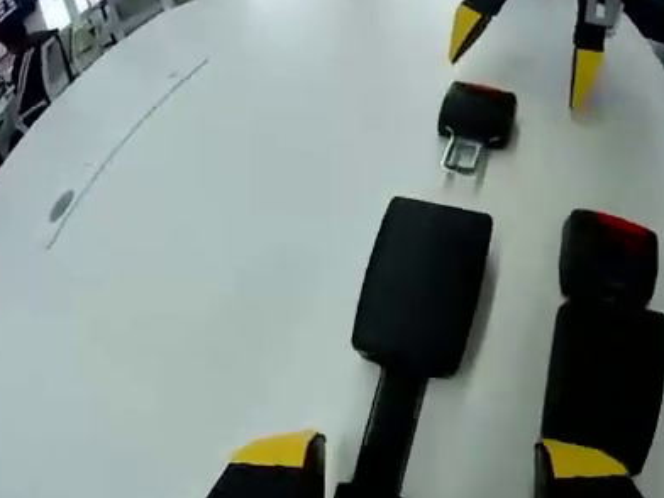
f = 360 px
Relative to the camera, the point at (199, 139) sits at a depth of 27.8 centimetres.
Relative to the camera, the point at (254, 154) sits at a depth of 24.8 centimetres.
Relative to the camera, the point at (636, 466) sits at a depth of 8.3 centimetres.
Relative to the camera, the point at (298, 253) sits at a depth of 19.4 centimetres.
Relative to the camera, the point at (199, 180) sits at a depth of 24.8 centimetres.
